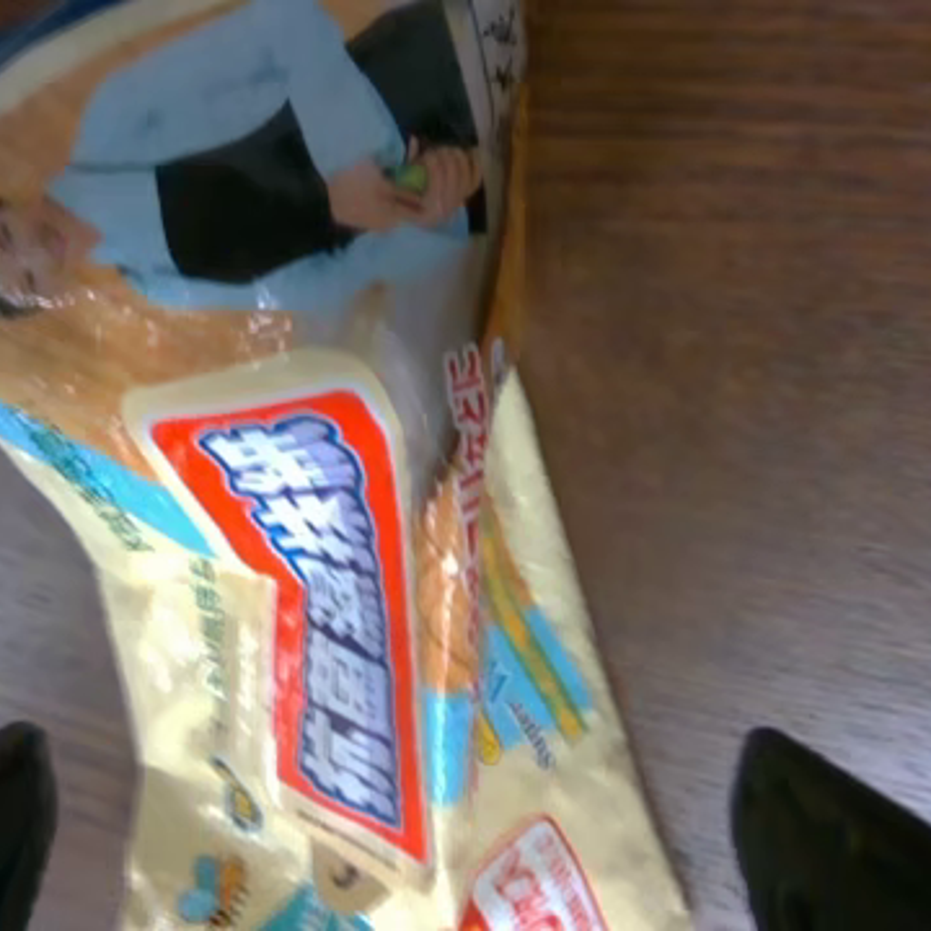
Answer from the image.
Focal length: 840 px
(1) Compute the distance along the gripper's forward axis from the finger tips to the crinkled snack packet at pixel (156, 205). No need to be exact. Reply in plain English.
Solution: Along the gripper's pointing direction, the crinkled snack packet at pixel (156, 205) lies ahead of the fingertips by 5cm.
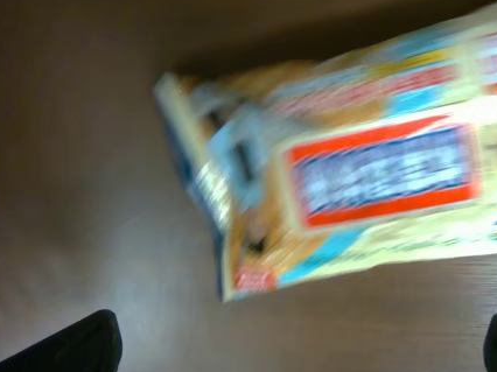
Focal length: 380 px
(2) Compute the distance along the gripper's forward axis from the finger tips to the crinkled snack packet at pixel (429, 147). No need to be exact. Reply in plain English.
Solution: Along the gripper's pointing direction, the crinkled snack packet at pixel (429, 147) lies ahead of the fingertips by 10cm.
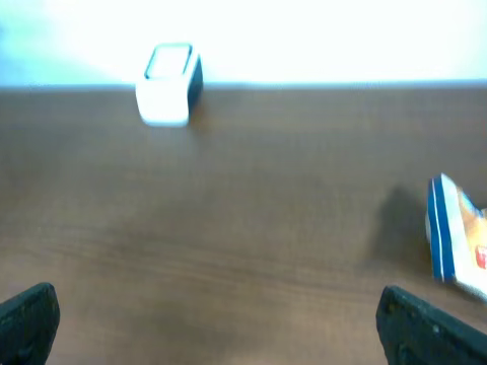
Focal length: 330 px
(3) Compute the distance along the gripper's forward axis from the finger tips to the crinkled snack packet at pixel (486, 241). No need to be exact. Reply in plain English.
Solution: Along the gripper's pointing direction, the crinkled snack packet at pixel (486, 241) lies ahead of the fingertips by 12cm.
